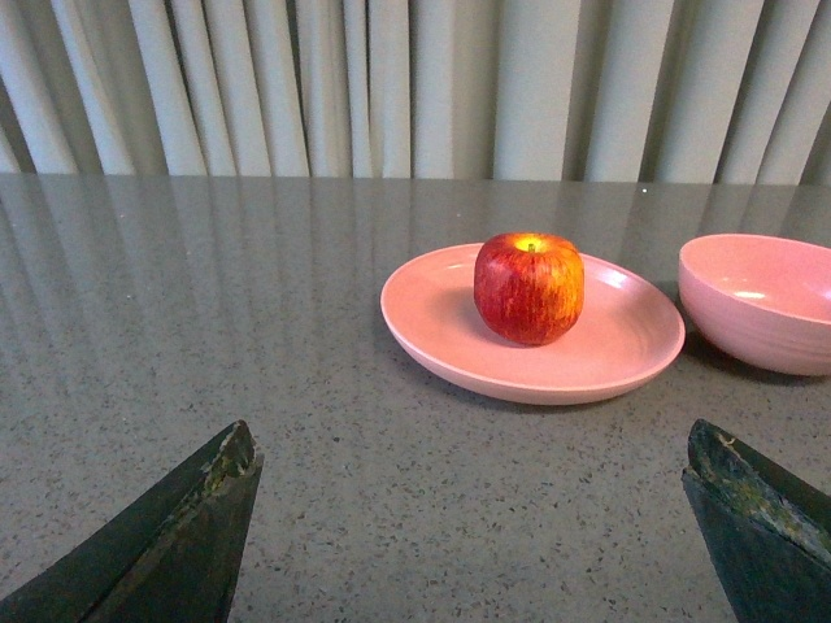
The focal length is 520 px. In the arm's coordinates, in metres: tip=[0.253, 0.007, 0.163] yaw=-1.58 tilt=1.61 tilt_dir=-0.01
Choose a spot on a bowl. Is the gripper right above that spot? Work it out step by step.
Bowl: at (783, 286)
Where the gripper would land: below the picture
Offset right in the picture ~ 0.274 m
Offset up in the picture ~ 0.278 m
Picture right, in the arm's axes = (cos(yaw), sin(yaw)) = (cos(-1.58), sin(-1.58)) = (-0.009, -1.000)
Picture up, in the arm's axes = (-sin(yaw), cos(yaw)) = (1.000, -0.009)
Move = offset right * picture right + offset up * picture up = 0.274 * (-0.009, -1.000) + 0.278 * (1.000, -0.009) = (0.276, -0.277) m
Target = tip + move = (0.253, 0.007) + (0.276, -0.277) = (0.529, -0.270) m
Distance to move = sqrt(0.276**2 + (-0.277)**2) = 0.391 m
Lined up (within 0.02 m)? 0.391 >= 0.02, so no
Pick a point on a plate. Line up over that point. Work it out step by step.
Plate: at (625, 338)
Where the gripper would land: below the picture
Offset right in the picture ~ 0.138 m
Offset up in the picture ~ 0.226 m
Picture right, in the arm's axes = (cos(yaw), sin(yaw)) = (cos(-1.58), sin(-1.58)) = (-0.009, -1.000)
Picture up, in the arm's axes = (-sin(yaw), cos(yaw)) = (1.000, -0.009)
Move = offset right * picture right + offset up * picture up = 0.138 * (-0.009, -1.000) + 0.226 * (1.000, -0.009) = (0.225, -0.140) m
Target = tip + move = (0.253, 0.007) + (0.225, -0.140) = (0.478, -0.133) m
Distance to move = sqrt(0.225**2 + (-0.140)**2) = 0.265 m
Already lined up (within 0.02 m)? 0.265 >= 0.02, so no
